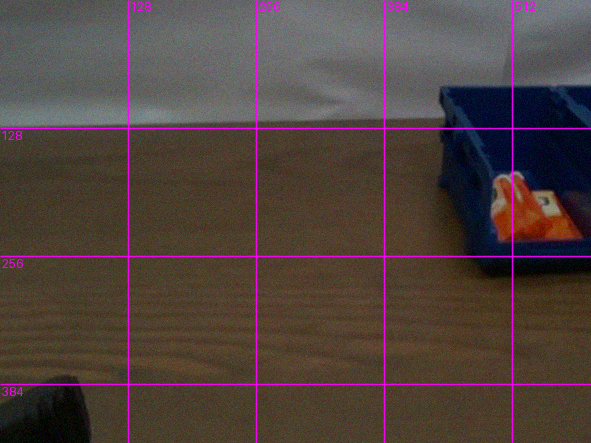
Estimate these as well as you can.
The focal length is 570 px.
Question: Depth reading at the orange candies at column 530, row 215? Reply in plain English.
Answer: The orange candies at column 530, row 215 sits 39.0 cm from the camera.

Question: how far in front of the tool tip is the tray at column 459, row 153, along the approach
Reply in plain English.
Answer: To be level with the tray at column 459, row 153, the gripper must still advance 32.4 cm.

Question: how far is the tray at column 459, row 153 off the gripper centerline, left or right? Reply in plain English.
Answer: The left-right offset of the tray at column 459, row 153 with respect to the end effector is 5.9 cm to the right.

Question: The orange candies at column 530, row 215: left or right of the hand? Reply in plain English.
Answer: With the gripper as reference, the orange candies at column 530, row 215 sits to the right.

